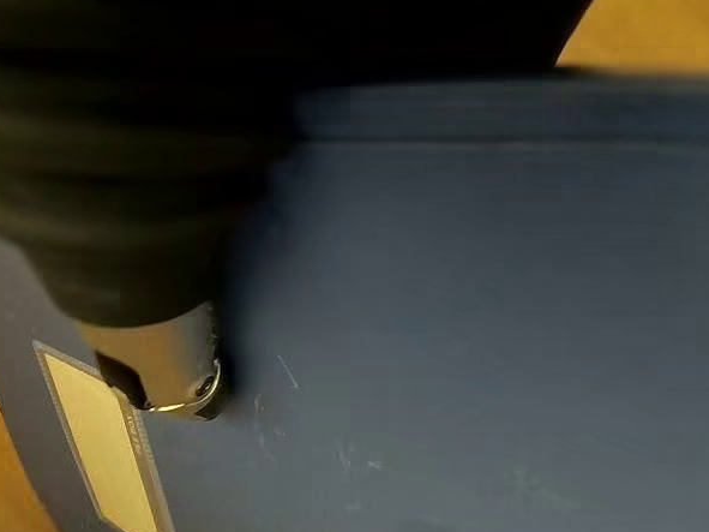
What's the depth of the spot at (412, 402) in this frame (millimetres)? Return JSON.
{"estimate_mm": 94}
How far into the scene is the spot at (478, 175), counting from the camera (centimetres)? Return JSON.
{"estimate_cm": 7.7}
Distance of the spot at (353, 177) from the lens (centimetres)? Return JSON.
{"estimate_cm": 7.9}
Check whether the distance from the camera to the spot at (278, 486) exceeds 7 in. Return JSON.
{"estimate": false}
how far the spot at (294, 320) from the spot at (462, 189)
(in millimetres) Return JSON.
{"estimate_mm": 55}
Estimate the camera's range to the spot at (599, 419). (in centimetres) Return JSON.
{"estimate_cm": 7.9}
